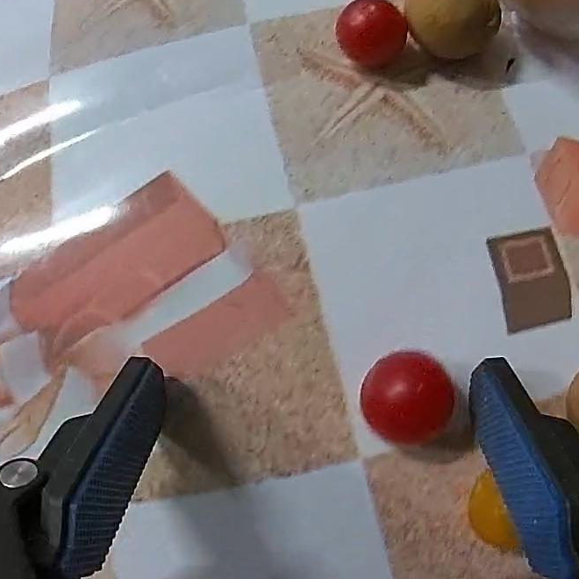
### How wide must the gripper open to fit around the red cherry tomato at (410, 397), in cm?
2.0

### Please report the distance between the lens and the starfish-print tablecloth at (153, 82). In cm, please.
15.2

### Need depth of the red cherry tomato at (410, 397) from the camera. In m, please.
0.108

